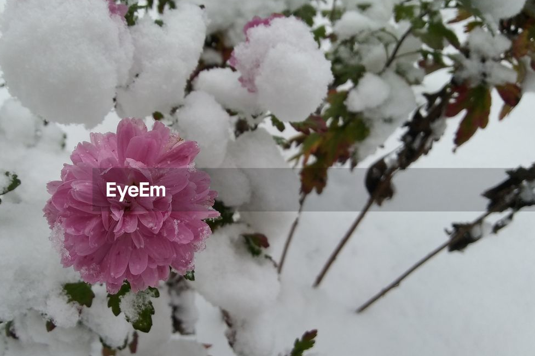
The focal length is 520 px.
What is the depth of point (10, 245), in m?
0.15
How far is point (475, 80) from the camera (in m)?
0.18
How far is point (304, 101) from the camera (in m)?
0.14
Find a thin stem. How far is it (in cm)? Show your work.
Location: (423, 261)
Endpoints: (357, 312), (493, 209)
Apparent size = √((493 - 357)² + (312 - 209)²) = 171 px
Actual size ≈ 7.0 cm
Depth = focal length · actual size / apparent size = 520 · 7.0 / 171 = 21.3 cm
